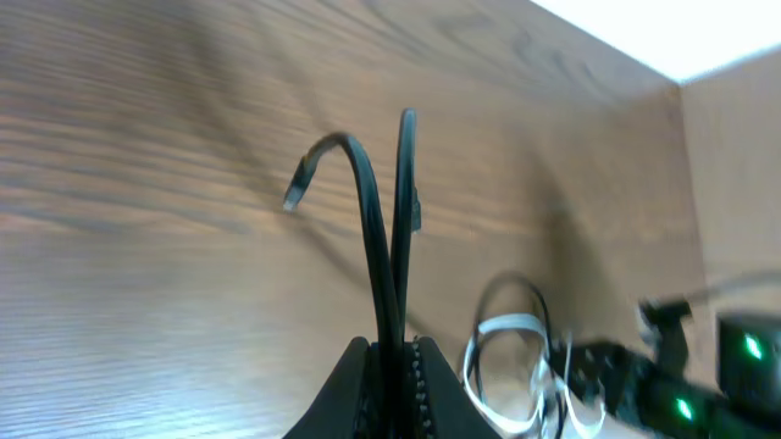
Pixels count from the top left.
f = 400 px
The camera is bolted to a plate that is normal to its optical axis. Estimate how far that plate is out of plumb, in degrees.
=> 55
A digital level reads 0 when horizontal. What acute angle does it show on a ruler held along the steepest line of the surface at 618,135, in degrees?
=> 0
